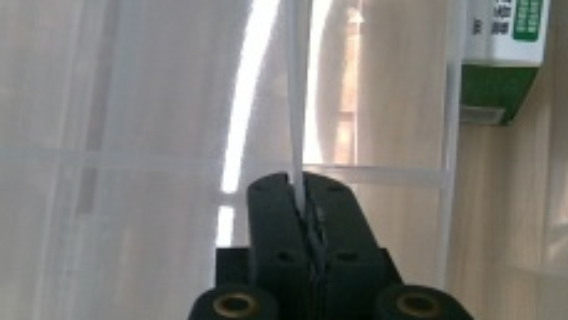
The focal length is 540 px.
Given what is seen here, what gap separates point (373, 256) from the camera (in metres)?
0.08

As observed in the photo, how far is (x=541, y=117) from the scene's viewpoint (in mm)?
274

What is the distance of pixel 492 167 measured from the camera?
0.28 metres

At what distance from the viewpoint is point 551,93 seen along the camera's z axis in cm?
27.5

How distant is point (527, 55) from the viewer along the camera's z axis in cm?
19.0

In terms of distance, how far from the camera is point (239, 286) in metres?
0.08

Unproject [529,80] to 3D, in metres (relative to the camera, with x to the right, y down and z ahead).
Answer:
(0.089, -0.029, 0.205)

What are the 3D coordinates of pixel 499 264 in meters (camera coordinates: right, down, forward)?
(0.104, 0.051, 0.269)

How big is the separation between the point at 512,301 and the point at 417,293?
0.22 metres

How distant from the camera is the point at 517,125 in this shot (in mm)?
276

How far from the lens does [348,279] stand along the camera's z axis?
0.264 ft

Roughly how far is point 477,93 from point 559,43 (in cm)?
8.0

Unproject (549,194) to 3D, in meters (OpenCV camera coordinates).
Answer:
(0.126, 0.017, 0.268)

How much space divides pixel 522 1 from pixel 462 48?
0.95 inches

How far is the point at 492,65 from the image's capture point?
19.3cm
